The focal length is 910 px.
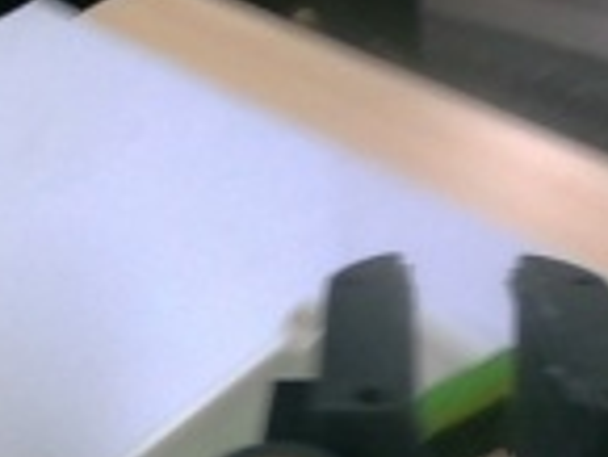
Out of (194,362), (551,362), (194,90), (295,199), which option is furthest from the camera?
(194,90)

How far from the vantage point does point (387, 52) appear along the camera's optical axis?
4.758 feet

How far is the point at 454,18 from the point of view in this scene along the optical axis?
1.748 m

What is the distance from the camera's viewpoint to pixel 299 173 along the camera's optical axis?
14.50 inches

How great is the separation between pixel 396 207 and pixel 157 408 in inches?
4.57

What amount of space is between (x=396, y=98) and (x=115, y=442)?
0.699ft

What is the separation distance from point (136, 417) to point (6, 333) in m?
0.071

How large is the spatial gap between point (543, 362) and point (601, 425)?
0.013 m

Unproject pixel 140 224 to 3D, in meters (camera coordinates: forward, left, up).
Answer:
(0.363, 0.063, 0.001)

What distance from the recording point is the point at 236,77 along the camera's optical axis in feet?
1.490

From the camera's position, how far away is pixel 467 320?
289 millimetres

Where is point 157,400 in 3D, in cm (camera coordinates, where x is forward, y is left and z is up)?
(29.2, 4.6, -5.5)

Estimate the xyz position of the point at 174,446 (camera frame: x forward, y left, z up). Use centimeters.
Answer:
(23.6, 3.3, -5.6)

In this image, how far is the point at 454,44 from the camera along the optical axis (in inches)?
66.28

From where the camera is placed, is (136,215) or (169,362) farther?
(136,215)

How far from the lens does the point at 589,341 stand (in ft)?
0.281

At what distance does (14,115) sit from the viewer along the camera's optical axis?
44.2 cm

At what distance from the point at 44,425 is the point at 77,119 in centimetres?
17.6

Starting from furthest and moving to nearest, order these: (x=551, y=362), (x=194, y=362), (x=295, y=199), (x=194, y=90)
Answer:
(x=194, y=90) > (x=295, y=199) > (x=194, y=362) > (x=551, y=362)

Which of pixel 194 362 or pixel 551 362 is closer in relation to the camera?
pixel 551 362

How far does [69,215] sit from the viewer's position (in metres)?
0.376

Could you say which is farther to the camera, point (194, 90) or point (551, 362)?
point (194, 90)

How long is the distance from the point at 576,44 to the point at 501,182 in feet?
4.414
